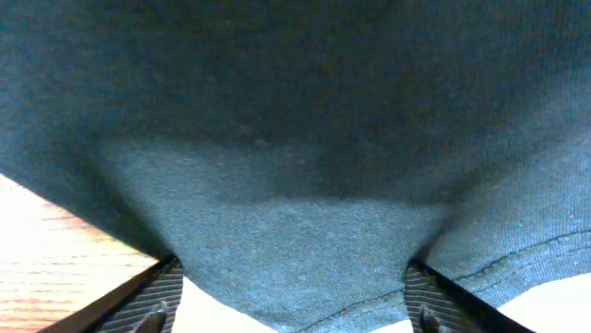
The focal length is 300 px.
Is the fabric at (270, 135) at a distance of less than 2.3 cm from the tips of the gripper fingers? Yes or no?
no
